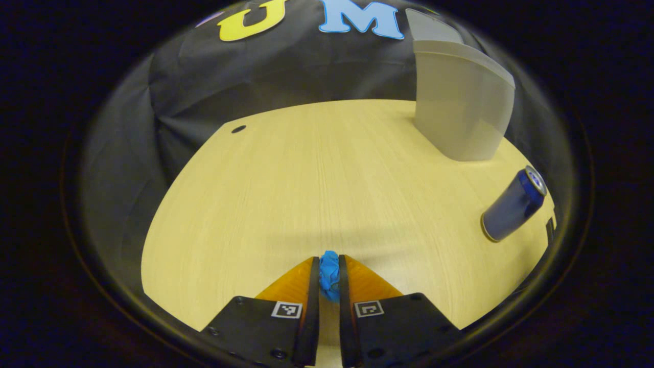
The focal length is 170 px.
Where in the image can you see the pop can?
(513, 204)

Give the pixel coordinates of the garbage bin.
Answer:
(460, 112)

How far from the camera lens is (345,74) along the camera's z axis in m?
0.456

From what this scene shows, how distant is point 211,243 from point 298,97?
0.587m

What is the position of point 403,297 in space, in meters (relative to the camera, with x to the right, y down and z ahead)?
(0.042, 0.067, 0.061)

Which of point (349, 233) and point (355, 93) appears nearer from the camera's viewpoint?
point (349, 233)

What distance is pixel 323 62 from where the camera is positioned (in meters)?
0.412

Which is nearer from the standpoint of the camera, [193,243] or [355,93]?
[193,243]

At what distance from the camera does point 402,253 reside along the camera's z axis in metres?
0.152

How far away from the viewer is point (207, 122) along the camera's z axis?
527mm

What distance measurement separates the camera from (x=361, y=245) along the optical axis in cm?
16.8

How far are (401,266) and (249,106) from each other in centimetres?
70.4

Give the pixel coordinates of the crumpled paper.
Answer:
(329, 273)

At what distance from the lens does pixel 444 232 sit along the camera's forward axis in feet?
0.516

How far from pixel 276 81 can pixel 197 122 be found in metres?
0.413

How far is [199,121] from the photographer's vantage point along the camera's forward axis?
0.510 m

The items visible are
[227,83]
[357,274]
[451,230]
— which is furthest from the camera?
[227,83]

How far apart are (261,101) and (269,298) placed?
0.664m

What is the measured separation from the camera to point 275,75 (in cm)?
43.4

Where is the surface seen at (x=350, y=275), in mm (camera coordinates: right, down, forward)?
(17, 71, 100)
